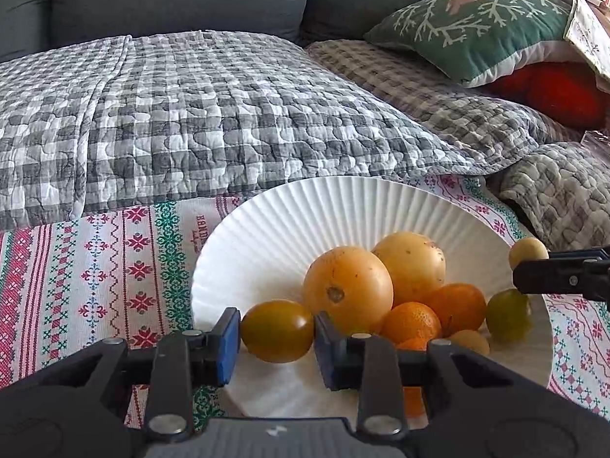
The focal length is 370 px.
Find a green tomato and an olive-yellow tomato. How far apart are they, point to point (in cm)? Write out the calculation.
Green tomato: at (508, 313), depth ≈ 16.4 cm
Olive-yellow tomato: at (348, 283), depth ≈ 17.9 cm
Gap in the image plane ≈ 9.1 cm
Depth gap = 17.9 - 16.4 = 1.5 cm
Total distance = sqrt(gap in the image plane^2 + depth gap^2) = sqrt(9.1^2 + 1.5^2) = 9.2 cm
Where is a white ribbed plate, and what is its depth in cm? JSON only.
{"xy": [255, 258], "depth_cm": 21.5}
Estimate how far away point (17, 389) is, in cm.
6.1
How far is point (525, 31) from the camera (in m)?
0.359
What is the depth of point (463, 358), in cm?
8.3
